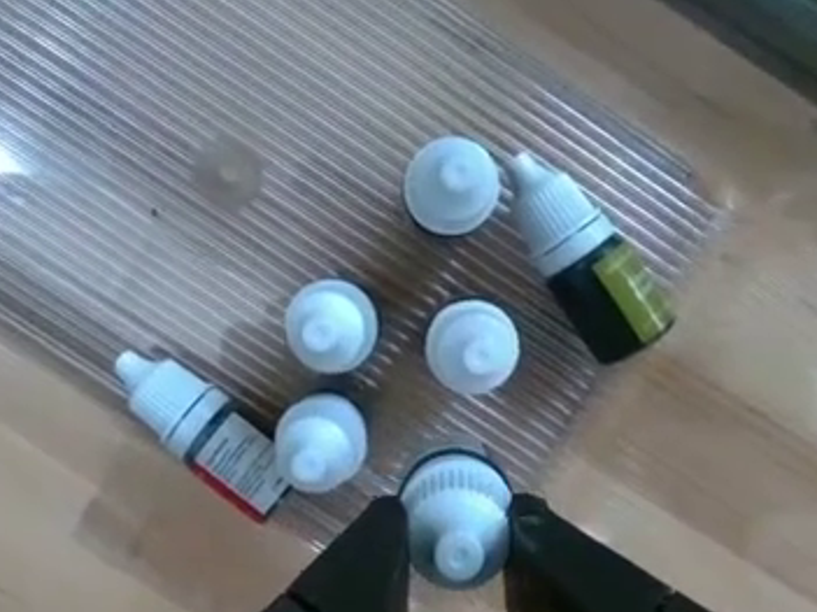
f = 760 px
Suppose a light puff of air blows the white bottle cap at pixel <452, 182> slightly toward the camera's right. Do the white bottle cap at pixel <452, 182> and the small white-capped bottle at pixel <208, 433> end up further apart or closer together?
Further apart.

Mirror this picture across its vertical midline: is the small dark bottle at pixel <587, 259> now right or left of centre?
Left.

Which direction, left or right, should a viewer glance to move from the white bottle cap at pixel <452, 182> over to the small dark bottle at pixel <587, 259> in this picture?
Right.

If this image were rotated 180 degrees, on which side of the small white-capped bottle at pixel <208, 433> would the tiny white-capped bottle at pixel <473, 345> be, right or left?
Left.

